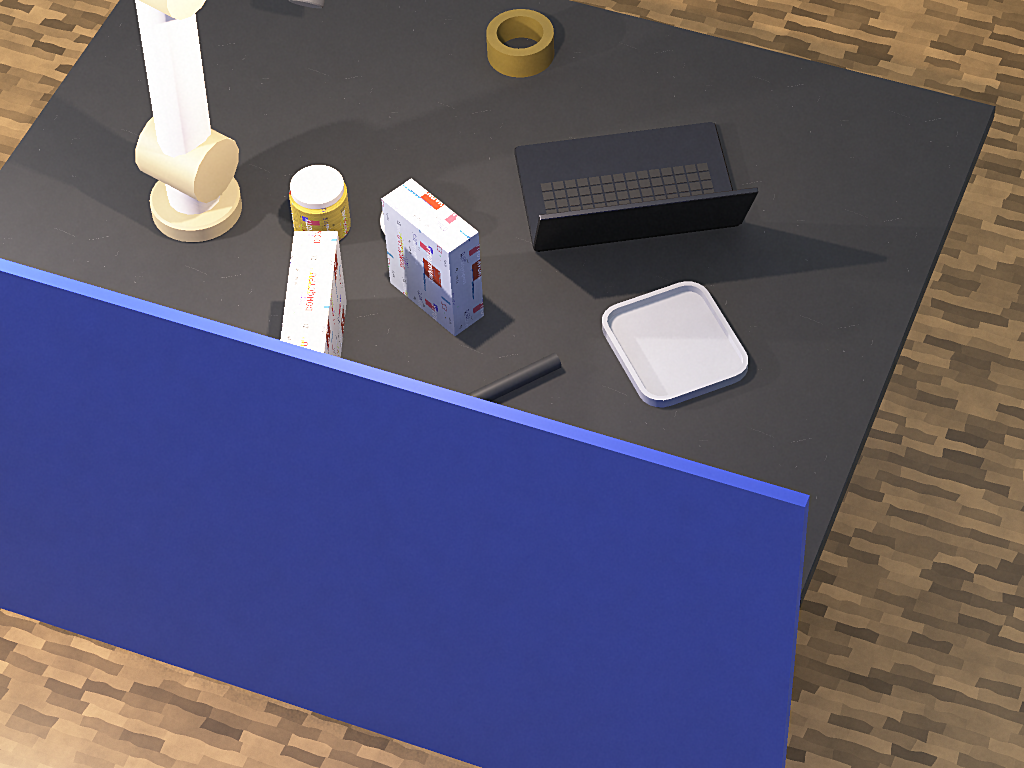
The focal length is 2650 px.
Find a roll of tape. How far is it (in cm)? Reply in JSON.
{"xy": [520, 28], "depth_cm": 434.1}
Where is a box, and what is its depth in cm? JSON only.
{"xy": [433, 257], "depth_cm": 386.1}
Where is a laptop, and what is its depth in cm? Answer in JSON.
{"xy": [627, 181], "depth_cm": 413.0}
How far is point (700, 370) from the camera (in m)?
3.900
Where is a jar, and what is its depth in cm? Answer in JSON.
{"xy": [319, 201], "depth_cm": 400.8}
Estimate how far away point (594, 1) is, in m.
5.332
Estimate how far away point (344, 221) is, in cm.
406.4
